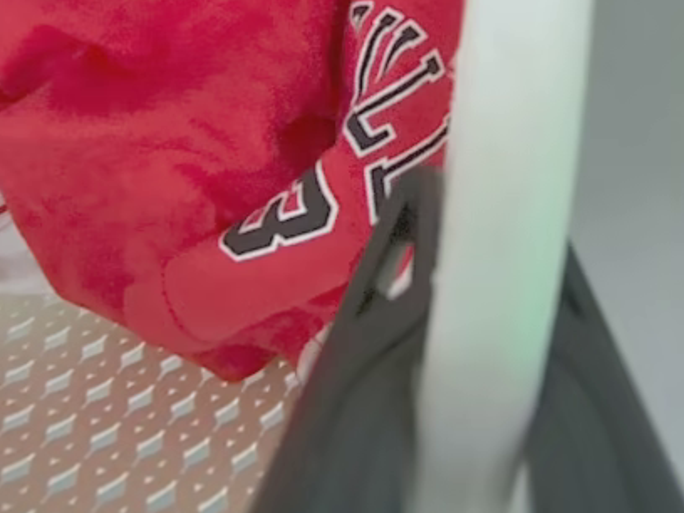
[request] I'd like to know which is nearer the camera: the spot at column 165, row 324 or the spot at column 326, row 161.
[reply] spot at column 326, row 161
[request] Is the spot at column 170, row 430 more in the foreground than the spot at column 295, row 150?
[reply] No.
[request] Checking: how far is the spot at column 202, row 56 from my camera right now? (in inches) Number only.
[reply] 7.2
[request] camera to the spot at column 210, row 423 distance pls
(in inches) Number only.
[reply] 9.1
